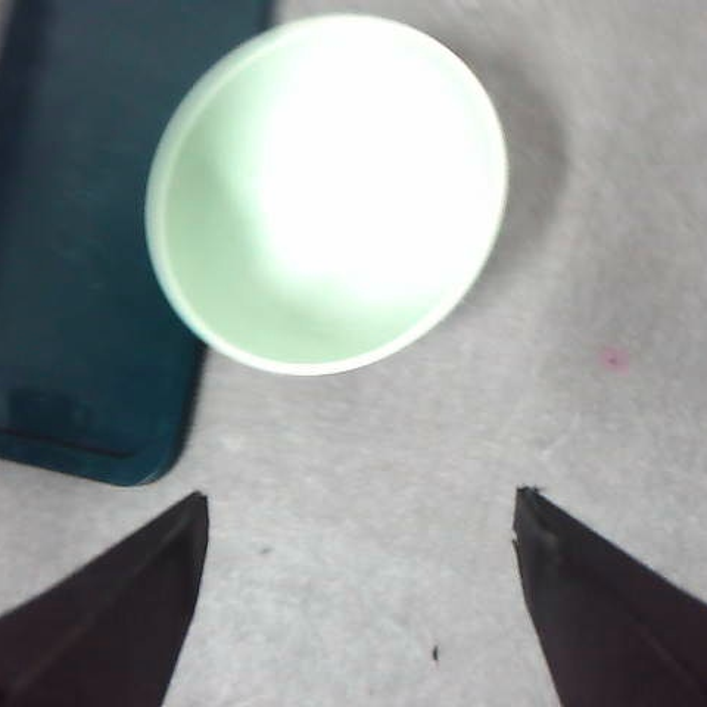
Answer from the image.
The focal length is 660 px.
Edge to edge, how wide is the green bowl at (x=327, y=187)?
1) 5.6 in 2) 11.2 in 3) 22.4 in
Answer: 1) 5.6 in
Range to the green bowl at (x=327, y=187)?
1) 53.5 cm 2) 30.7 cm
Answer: 2) 30.7 cm
